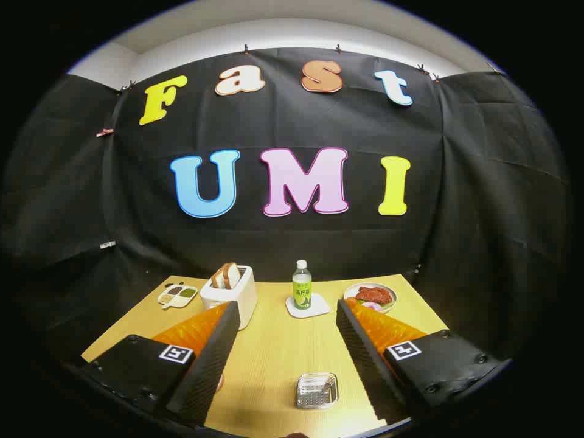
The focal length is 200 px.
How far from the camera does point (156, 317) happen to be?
52.5 cm

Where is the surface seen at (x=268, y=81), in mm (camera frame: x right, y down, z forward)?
(-100, -709, 685)

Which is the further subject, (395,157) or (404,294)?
(395,157)

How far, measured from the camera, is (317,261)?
86.1 centimetres

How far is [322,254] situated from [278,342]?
481 mm

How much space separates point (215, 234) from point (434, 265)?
1.115 m

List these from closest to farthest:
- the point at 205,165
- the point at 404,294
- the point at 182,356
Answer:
the point at 182,356
the point at 404,294
the point at 205,165

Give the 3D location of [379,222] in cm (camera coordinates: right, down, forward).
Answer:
(39.2, 1.7, 83.0)

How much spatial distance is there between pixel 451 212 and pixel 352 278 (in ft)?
2.078

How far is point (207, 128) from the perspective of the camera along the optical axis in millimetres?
727

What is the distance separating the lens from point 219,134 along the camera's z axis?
2.412ft

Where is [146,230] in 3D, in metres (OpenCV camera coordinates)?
(-0.751, 0.057, 0.830)

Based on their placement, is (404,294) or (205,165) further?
(205,165)

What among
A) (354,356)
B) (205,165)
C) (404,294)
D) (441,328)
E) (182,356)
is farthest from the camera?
(205,165)

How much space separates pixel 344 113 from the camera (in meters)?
0.727

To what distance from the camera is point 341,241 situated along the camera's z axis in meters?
0.844

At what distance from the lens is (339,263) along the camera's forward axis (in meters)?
0.866

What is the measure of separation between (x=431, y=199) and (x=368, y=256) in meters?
0.461

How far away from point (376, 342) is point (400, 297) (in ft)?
2.347

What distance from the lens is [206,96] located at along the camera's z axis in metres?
0.690

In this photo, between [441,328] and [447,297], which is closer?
[441,328]

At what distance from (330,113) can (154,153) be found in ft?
2.728

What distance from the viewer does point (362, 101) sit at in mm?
714
